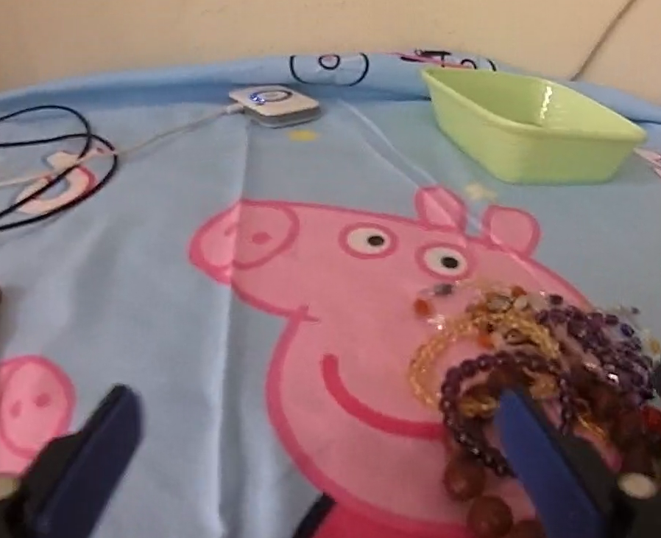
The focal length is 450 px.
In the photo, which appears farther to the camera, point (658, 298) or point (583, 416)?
point (658, 298)

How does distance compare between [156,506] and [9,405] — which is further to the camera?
[9,405]

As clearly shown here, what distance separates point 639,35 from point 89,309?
68.8 centimetres

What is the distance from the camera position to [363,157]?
1.133ft

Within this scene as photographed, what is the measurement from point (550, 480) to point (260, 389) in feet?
0.417

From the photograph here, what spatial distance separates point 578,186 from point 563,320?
0.193 metres

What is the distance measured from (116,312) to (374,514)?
152 millimetres

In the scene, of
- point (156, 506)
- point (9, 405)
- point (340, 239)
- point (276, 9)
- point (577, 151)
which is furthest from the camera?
point (276, 9)

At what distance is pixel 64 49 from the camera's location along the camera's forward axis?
404 mm

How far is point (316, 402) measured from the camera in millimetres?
178

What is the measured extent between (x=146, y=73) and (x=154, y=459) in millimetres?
410

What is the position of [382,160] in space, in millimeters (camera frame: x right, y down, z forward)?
(40, -84, 344)

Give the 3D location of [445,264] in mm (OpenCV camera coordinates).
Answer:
(64, -3, 249)

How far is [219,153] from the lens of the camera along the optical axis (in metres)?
0.343

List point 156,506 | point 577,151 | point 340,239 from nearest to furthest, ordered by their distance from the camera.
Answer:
point 156,506 < point 340,239 < point 577,151

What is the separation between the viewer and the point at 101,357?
0.609ft

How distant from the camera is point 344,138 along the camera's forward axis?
1.226 feet

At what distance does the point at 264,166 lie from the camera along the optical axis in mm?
328

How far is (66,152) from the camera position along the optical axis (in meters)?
0.350

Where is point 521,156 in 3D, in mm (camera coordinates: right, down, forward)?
(140, -82, 307)

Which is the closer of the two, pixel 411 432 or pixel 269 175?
pixel 411 432

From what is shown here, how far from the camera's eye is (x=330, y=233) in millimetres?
267

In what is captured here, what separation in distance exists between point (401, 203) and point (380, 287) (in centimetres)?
8.5
